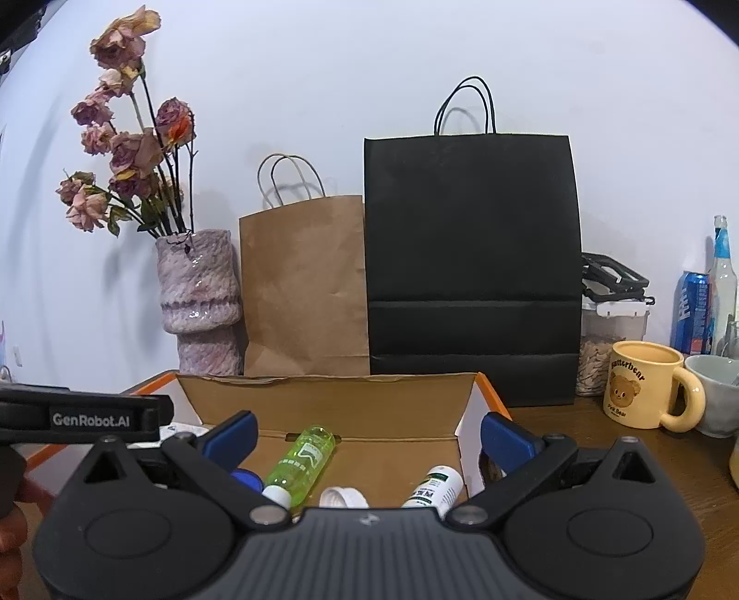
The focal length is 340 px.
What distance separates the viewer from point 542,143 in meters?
0.318

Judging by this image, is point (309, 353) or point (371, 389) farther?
point (309, 353)

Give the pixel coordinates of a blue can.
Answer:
(693, 311)

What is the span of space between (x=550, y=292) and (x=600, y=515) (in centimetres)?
35.4

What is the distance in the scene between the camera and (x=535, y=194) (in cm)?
33.4

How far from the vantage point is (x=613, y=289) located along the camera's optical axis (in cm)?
33.6

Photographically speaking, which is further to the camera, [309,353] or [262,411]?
[309,353]

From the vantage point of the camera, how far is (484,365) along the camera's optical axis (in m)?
0.386

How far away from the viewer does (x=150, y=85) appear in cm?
49.9

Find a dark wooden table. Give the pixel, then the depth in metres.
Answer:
(577, 424), 0.321 metres

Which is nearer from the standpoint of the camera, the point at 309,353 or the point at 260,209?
the point at 309,353

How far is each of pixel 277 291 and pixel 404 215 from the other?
0.213 meters

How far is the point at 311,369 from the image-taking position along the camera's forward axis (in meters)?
0.468

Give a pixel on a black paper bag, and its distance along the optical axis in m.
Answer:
(471,263), 0.370 m

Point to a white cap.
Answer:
[344, 496]

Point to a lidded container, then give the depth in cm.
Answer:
[609,332], 34.9 cm

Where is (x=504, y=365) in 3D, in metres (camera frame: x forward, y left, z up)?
(0.380, -0.156, -0.037)

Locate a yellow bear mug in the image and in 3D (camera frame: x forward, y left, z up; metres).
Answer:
(644, 393), at (0.274, -0.289, -0.063)

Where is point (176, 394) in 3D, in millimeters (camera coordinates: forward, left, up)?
(334, 217, -68)

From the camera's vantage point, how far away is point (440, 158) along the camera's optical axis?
1.166 feet

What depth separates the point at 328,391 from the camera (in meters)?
0.327

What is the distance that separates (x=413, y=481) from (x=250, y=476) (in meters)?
0.135

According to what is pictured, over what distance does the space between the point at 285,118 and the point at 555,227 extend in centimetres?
44.5
